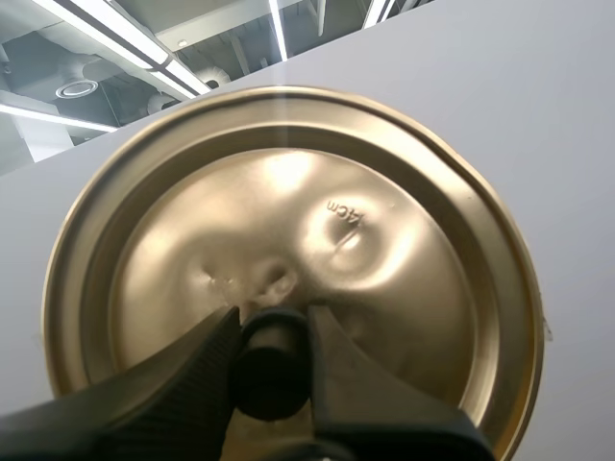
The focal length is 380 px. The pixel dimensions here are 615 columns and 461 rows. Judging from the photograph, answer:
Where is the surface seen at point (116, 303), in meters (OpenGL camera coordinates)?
(-0.083, -0.031, -0.156)

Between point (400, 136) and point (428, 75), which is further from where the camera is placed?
point (428, 75)

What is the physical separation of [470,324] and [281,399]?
83mm

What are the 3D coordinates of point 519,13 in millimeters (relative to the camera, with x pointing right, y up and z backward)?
(186, 196, -336)

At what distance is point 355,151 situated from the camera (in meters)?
0.15

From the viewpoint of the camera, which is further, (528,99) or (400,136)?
(528,99)

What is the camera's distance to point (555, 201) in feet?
1.05

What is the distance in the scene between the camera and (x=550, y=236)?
320 millimetres

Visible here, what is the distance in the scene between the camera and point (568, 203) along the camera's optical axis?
31.9cm

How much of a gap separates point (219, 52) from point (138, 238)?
64.75 inches

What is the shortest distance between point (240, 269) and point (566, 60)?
0.35 meters

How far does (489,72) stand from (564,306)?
21.8cm

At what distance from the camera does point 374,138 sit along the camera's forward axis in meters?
0.15

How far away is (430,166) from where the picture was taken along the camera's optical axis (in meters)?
0.15

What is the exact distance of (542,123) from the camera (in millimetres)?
323

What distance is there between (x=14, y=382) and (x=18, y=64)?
1.47m

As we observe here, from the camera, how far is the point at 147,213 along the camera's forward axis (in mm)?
155

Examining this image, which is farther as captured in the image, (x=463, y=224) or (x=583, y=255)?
(x=583, y=255)

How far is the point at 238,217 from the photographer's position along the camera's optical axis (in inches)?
5.94

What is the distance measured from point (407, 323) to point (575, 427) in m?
0.33

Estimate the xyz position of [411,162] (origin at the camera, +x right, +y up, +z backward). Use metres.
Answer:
(0.038, 0.026, -0.147)
